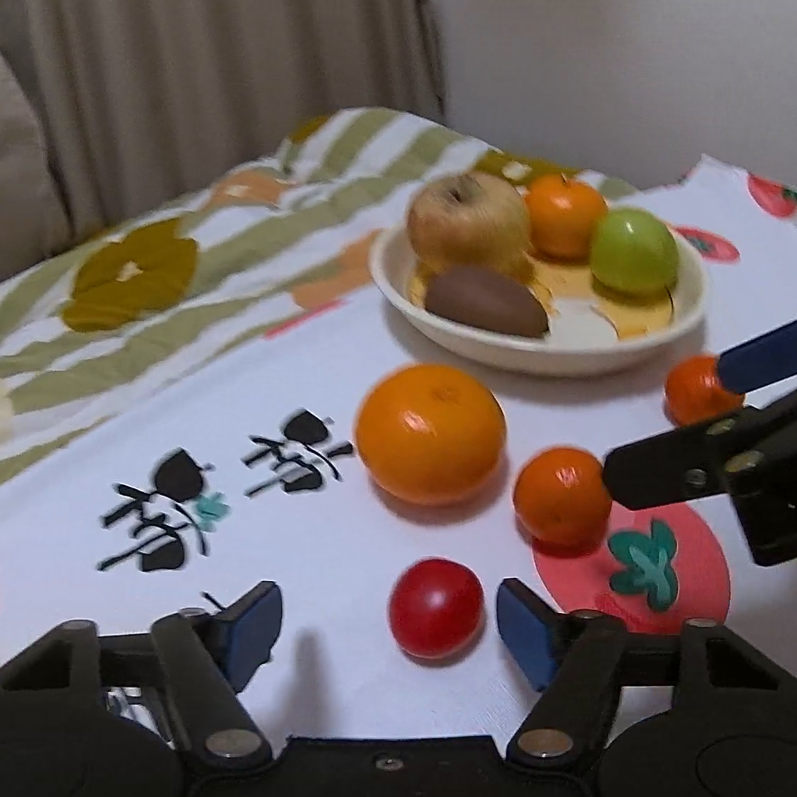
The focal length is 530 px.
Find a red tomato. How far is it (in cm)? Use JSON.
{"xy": [436, 608], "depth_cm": 16.3}
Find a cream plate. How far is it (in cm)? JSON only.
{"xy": [633, 346], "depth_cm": 21.3}
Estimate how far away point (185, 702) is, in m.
0.068
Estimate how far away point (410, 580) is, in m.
0.169
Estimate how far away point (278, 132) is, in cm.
112.7
